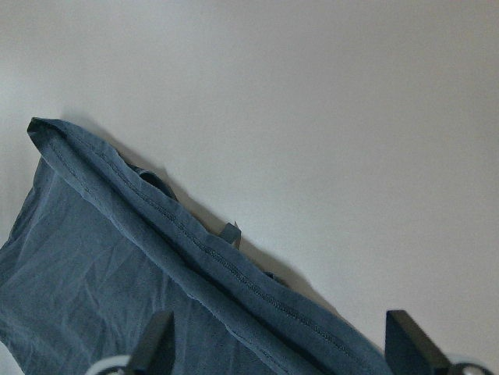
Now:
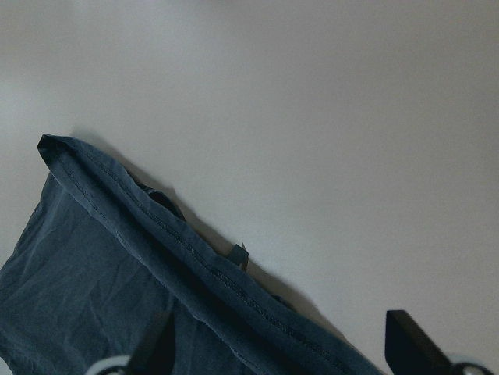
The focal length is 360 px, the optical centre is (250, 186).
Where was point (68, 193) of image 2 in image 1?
[60, 176]
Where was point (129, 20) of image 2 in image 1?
out of view
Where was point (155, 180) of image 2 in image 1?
[146, 161]
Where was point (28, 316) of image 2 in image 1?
[25, 300]
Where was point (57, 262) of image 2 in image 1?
[52, 246]
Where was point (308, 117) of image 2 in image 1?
[298, 91]
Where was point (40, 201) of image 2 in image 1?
[32, 185]
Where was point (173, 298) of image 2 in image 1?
[167, 277]
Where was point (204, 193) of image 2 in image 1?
[196, 172]
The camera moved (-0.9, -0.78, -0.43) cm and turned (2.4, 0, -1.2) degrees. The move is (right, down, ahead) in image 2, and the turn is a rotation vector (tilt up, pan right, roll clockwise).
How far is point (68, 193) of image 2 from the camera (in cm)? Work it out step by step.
In image 1: (60, 176)
Lens distortion: small
Without the rotation = (60, 176) rotated by (-2.4, 0, 1.2) degrees = (60, 187)
Disparity in x = 60 - 68 = -8 px, too small to triangulate
Depth by eye: about 49.8 cm
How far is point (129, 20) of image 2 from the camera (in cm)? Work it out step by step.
In image 1: out of view, so can't triangulate
Depth by eye: about 50.1 cm
